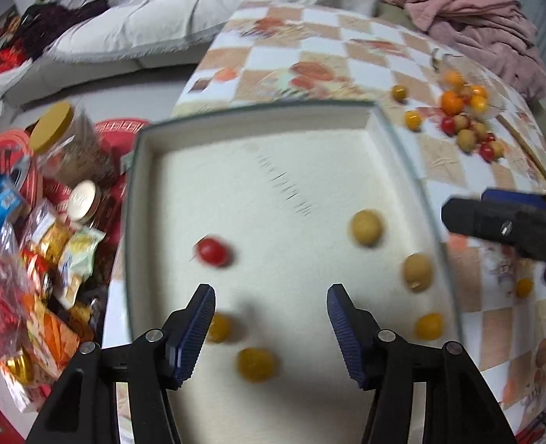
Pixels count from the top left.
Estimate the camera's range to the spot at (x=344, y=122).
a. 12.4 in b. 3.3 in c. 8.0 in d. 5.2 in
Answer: c
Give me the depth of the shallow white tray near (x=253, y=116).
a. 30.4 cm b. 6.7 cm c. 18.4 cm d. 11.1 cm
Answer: c
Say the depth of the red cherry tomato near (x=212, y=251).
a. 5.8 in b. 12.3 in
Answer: a
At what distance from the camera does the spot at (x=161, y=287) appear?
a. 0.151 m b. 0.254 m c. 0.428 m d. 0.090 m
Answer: a
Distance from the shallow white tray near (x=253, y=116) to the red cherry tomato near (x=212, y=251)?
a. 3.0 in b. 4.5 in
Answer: b
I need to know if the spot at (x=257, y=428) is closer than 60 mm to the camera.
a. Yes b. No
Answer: b
